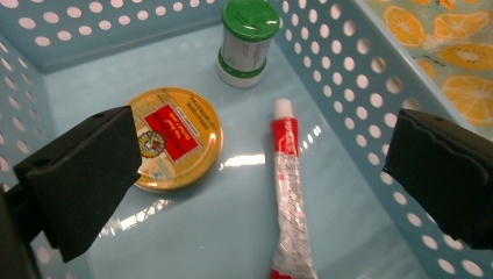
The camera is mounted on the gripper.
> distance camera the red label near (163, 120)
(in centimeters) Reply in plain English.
The red label near (163, 120) lies at roughly 16.3 centimeters from the camera.
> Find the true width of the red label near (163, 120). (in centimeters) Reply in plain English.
The real-world width of the red label near (163, 120) is close to 1.5 centimeters.
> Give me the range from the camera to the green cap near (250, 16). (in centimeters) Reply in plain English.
The depth of the green cap near (250, 16) is 16.6 centimeters.
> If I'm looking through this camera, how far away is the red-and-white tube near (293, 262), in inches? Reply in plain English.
The distance from the camera to the red-and-white tube near (293, 262) is 5.7 inches.
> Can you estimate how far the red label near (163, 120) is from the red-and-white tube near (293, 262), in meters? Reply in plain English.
The actual distance between the red-and-white tube near (293, 262) and the red label near (163, 120) is close to 0.117 meters.
